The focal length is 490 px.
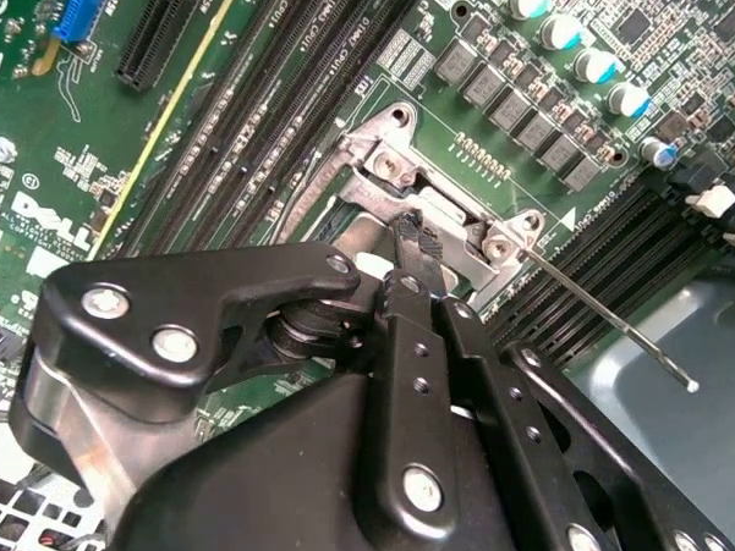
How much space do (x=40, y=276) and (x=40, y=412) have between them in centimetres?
12.4

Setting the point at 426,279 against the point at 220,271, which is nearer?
the point at 220,271

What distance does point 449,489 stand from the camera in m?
0.065

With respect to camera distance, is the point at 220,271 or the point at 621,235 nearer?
the point at 220,271

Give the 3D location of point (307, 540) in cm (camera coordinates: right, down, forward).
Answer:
(-0.7, 3.1, 5.7)

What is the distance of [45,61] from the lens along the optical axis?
0.130 meters

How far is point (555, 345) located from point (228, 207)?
0.424ft

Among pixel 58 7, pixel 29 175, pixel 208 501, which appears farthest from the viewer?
pixel 29 175

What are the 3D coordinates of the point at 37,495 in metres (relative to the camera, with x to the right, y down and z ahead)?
(-0.165, 0.110, 0.240)

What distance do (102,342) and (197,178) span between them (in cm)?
9.8

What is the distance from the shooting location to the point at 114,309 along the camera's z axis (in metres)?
0.069

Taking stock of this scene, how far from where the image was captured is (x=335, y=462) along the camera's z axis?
0.069m

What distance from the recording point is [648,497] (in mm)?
88

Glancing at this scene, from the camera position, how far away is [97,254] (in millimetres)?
168

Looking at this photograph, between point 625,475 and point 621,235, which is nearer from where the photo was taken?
point 625,475

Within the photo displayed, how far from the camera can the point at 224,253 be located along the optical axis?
95 mm

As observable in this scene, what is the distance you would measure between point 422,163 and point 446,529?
109 mm

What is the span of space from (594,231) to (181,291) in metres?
0.137

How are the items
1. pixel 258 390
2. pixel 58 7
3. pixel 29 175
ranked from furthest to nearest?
pixel 258 390 > pixel 29 175 > pixel 58 7

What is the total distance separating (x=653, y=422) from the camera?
0.161m

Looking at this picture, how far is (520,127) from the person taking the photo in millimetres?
140

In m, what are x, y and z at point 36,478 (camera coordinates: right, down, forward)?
(-0.161, 0.099, 0.234)

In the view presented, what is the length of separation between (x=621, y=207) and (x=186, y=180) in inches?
5.44
